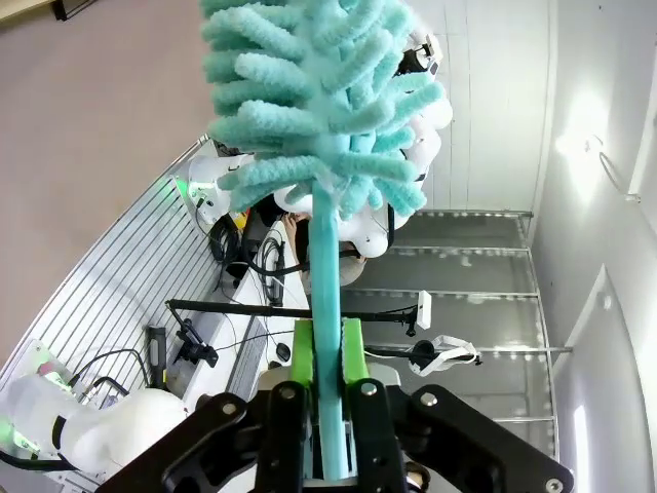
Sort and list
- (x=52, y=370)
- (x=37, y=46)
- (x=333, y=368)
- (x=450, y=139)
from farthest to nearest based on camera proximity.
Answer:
1. (x=450, y=139)
2. (x=52, y=370)
3. (x=37, y=46)
4. (x=333, y=368)

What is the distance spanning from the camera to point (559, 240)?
293.3 centimetres

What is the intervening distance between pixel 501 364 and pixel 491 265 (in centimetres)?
129.7

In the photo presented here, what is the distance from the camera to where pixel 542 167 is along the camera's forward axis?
3.324 m

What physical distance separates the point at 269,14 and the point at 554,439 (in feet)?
10.635

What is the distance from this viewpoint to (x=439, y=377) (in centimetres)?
294.6

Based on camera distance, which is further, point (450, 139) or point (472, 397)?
point (450, 139)

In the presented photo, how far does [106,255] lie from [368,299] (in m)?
3.267

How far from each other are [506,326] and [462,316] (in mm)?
443

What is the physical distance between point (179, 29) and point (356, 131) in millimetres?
898

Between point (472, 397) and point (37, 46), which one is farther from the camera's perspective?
point (472, 397)

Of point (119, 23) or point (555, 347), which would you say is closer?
point (119, 23)

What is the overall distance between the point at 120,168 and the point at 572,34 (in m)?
3.200

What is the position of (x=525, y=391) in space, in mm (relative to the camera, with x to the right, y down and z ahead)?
(1629, 1166, 2666)

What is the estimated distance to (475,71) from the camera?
296.9 centimetres

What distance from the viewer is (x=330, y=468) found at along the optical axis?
0.428ft

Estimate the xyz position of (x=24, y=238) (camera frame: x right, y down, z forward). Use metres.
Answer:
(-0.469, -0.020, 0.434)

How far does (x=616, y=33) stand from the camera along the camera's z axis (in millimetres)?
1520

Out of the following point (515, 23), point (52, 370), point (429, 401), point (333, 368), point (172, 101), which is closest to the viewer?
point (429, 401)

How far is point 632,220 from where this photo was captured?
168.6 centimetres

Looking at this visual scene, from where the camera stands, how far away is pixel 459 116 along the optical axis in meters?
3.301

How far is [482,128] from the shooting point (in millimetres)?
3313

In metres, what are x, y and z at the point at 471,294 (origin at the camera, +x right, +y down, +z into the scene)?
(1.440, 0.429, 3.585)
